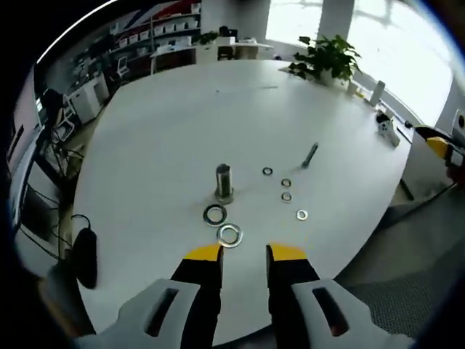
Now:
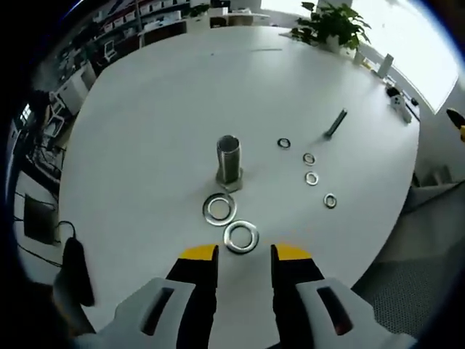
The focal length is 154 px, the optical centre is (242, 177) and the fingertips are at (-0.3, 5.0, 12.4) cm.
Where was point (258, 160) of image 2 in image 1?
[247, 182]
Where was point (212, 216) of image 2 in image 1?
[210, 220]
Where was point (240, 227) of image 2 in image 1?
[229, 228]
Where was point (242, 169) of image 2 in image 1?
[233, 188]
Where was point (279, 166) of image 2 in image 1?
[262, 188]
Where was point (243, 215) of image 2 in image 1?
[232, 220]
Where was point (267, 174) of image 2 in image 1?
[252, 193]
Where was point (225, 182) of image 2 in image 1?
[221, 196]
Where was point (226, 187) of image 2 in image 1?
[221, 200]
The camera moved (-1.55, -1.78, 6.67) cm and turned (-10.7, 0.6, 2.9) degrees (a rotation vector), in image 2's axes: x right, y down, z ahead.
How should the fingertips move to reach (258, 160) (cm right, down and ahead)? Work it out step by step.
Same point in image 1: (247, 182)
Lens distortion: small
Corrected for the turn = (247, 182) rotated by (10.7, -0.6, -2.9) degrees = (245, 153)
Parallax in x = 245 - 258 = -13 px
Pixels from centre = 245 - 242 = 3 px
Depth = (focal length * move right - pixels from centre * move ahead) / parallax = (154 * (-1.55) - 3 * 6.67) / (-13) = (-238.7 - 20.01) / (-13) = -258.71 / (-13) = 19.9 cm
Right of the camera = (x - centre x) * depth / focal length = (258 - 242) * 19.9 / 154 = 2.1 cm
Down from the camera = (y - centre y) * depth / focal length = (160 - 177) * 19.9 / 154 = -2.2 cm
From the fingertips = (right, down, depth) - fingertips = (2.1, -2.2, 19.9) - (-0.3, 5.0, 12.4) = (2.4, -7.2, 7.5) cm
Between the fingers? no
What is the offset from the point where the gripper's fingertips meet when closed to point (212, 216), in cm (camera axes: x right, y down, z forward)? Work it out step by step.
Same point in image 1: (210, 220)
Lens distortion: small
Corrected for the turn = (210, 220) rotated by (10.7, -0.6, -2.9) degrees = (211, 192)
Parallax in y = 192 - 216 = -24 px
Pixels from centre = 192 - 177 = 15 px
Depth = (focal length * move down - pixels from centre * move ahead) / parallax = (154 * (-1.78) - 15 * 6.67) / (-24) = (-274.12 - 100.05) / (-24) = -374.17 / (-24) = 15.6 cm
Right of the camera ~ -3.1 cm
Down from the camera ~ 4.1 cm
From the fingertips = (right, down, depth) - fingertips = (-3.1, 4.1, 15.6) - (-0.3, 5.0, 12.4) = (-2.8, -0.9, 3.2) cm
Between the fingers? no
